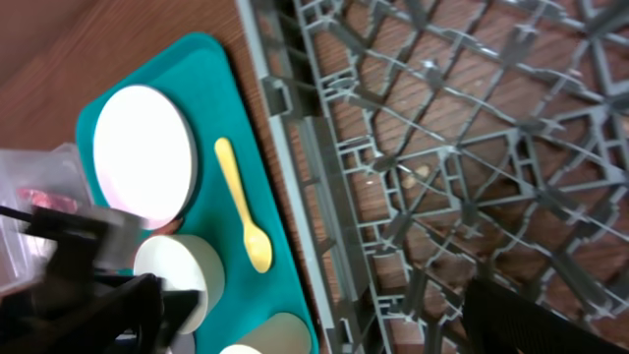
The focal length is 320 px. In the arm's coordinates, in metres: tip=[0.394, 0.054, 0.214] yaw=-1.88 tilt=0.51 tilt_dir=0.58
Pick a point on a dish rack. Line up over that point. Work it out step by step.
Dish rack: pixel (446, 103)
Spot straight below the gripper: (406, 188)
Gap right in the picture ≈ 0.030 m
Gap up in the picture ≈ 0.075 m
Picture right, in the arm's axes = (cos(yaw), sin(yaw)) = (cos(-1.88), sin(-1.88)) = (-0.304, -0.953)
Picture up, in the arm's axes = (-sin(yaw), cos(yaw)) = (0.953, -0.304)
Move = gap right × picture right + gap up × picture up = 0.030 × (-0.304, -0.953) + 0.075 × (0.953, -0.304) = (0.062, -0.051) m
Goal = tip + move = (0.394, 0.054) + (0.062, -0.051) = (0.456, 0.003) m
Length of the move = √(0.062² + (-0.051)²) = 0.080 m
Lined up before the move (within 0.02 m)? 0.080 ≥ 0.02, so no
